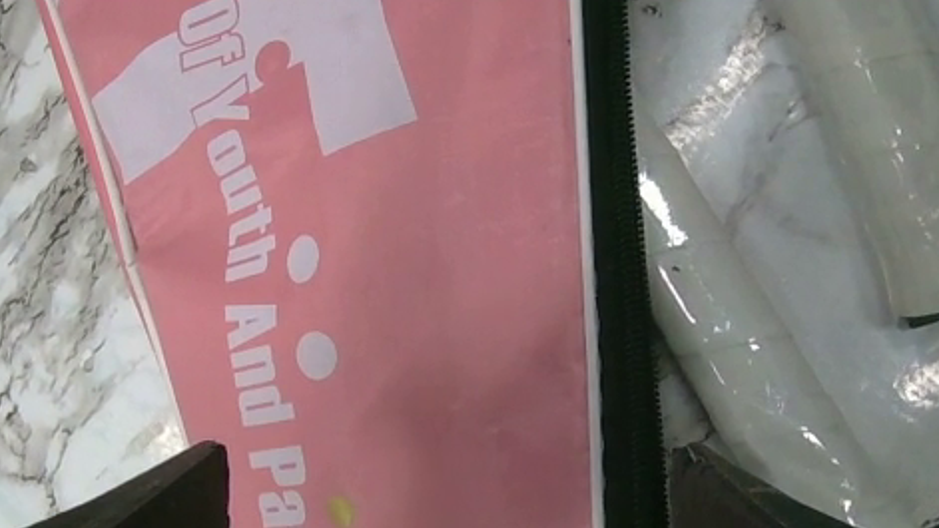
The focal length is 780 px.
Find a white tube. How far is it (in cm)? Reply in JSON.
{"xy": [778, 421], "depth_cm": 17.7}
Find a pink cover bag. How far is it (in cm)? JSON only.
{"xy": [347, 88], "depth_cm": 18.8}
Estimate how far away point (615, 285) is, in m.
0.171
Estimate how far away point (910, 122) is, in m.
0.168
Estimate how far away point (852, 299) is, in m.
0.191
